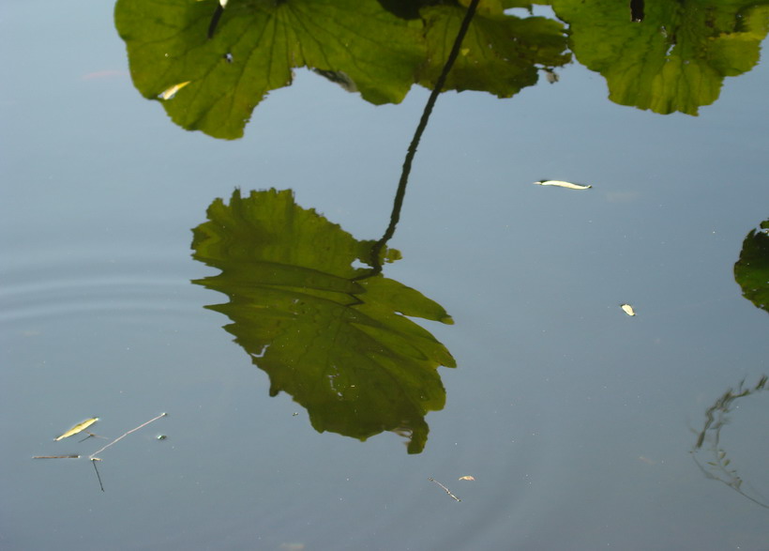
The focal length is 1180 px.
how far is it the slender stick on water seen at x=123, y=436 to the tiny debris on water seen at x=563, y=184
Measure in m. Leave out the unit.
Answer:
0.74
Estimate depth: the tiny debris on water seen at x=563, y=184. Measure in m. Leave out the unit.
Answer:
1.74
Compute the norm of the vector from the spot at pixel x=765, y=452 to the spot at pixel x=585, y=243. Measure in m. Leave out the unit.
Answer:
0.40
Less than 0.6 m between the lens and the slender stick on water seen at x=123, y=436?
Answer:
no
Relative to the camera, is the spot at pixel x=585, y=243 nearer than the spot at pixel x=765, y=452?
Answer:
no
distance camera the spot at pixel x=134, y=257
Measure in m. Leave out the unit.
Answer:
1.65
